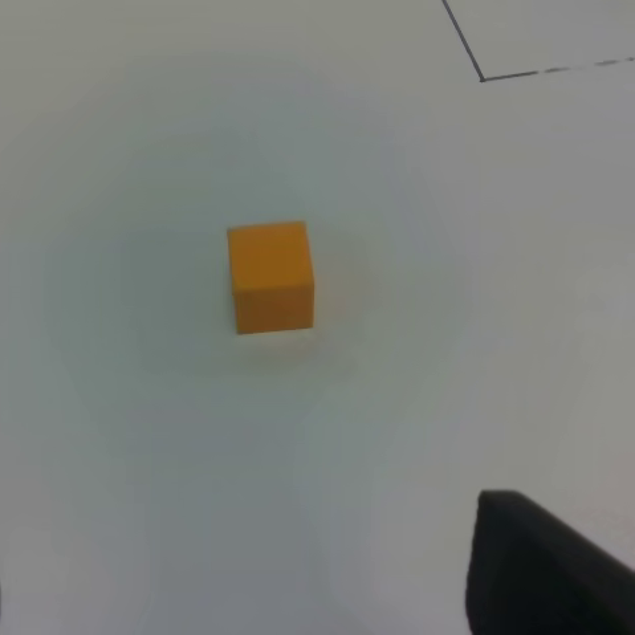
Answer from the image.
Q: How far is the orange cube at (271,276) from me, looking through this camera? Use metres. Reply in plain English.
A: From the lens, the orange cube at (271,276) is about 0.383 metres away.
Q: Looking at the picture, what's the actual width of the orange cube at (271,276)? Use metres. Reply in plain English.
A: In reality, the orange cube at (271,276) is 0.040 metres wide.
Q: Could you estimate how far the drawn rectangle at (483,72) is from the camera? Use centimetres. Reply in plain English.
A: The estimated depth of the drawn rectangle at (483,72) from the camera is 51.4 centimetres.
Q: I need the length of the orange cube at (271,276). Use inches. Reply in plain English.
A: Tip to tip, the orange cube at (271,276) measures about 2.2 inches.
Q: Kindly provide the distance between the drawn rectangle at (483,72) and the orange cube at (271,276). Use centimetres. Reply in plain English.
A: The actual distance between the drawn rectangle at (483,72) and the orange cube at (271,276) is close to 23.7 centimetres.
